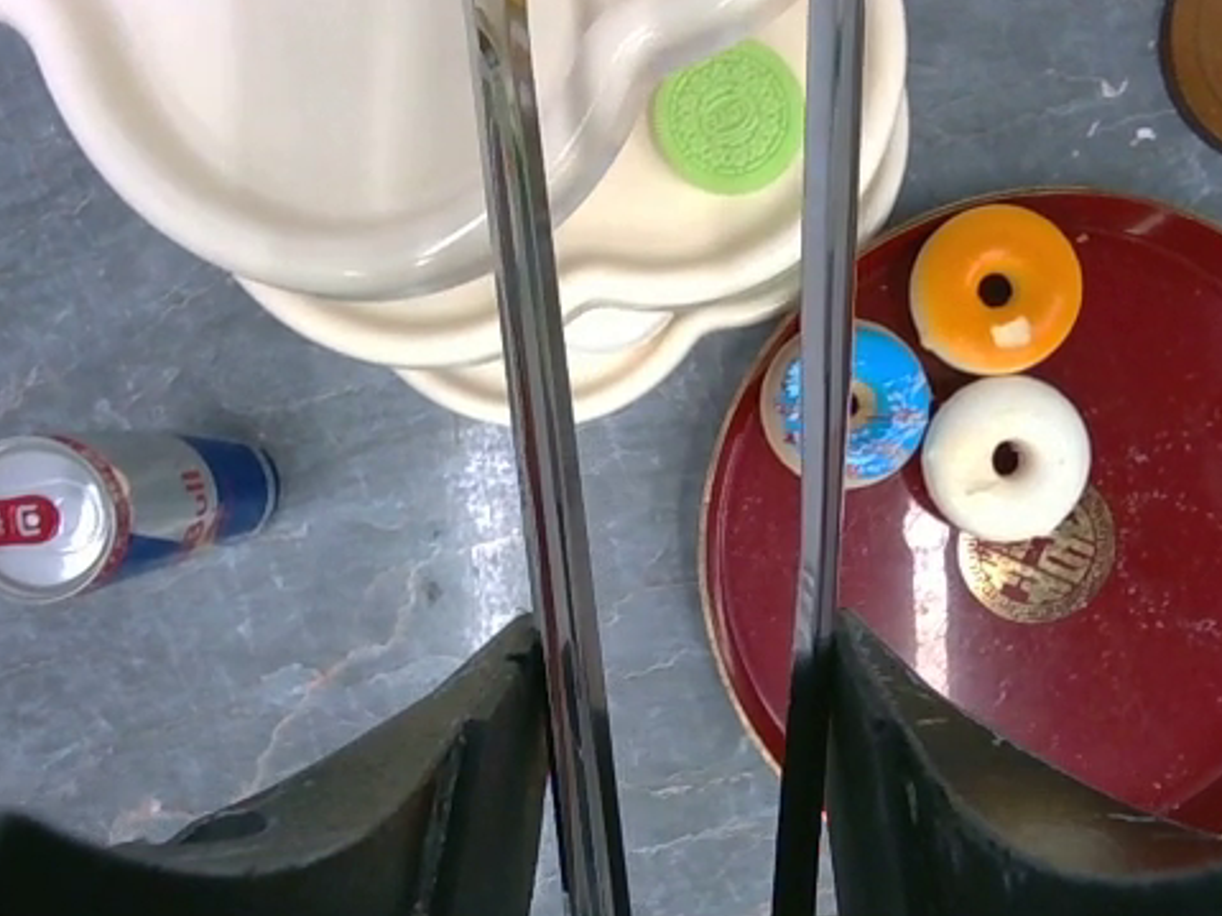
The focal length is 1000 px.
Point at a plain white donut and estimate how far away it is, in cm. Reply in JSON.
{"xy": [1021, 414], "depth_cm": 40.9}
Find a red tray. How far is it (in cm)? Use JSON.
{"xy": [1174, 646], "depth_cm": 45.0}
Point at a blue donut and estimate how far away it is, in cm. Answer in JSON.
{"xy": [891, 384], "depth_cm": 40.5}
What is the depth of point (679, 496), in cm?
44.2
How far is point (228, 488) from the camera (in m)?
0.38
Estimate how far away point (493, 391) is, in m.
0.42
